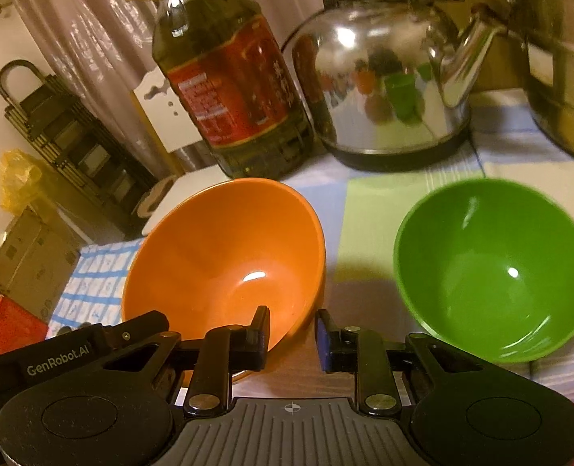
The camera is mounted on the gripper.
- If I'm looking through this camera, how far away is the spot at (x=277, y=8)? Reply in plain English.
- The spot at (x=277, y=8) sits 105.0 centimeters from the camera.
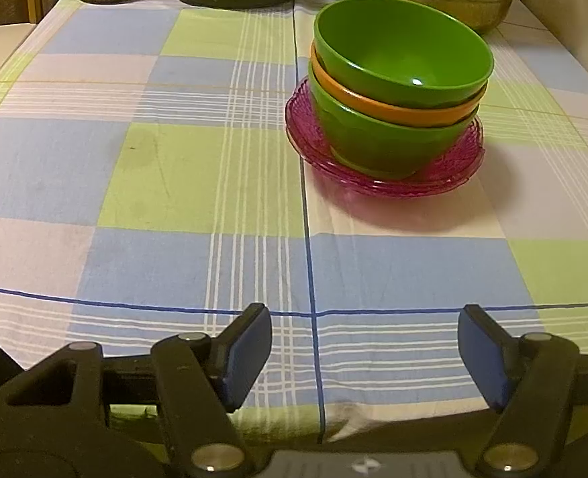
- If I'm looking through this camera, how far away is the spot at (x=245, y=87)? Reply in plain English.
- The spot at (x=245, y=87) sits 55.7 centimeters from the camera.
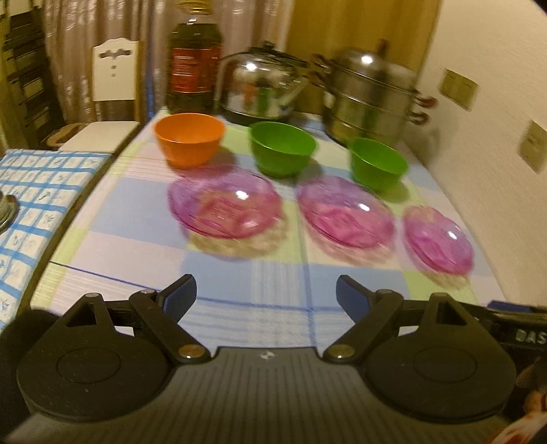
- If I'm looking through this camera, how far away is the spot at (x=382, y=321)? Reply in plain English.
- The spot at (x=382, y=321) sits 7.3 centimeters from the camera.
